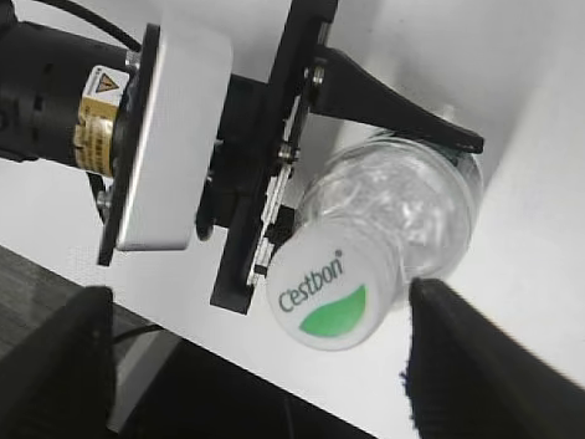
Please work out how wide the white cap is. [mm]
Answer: 31
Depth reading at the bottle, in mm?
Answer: 193
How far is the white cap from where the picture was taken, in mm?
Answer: 154
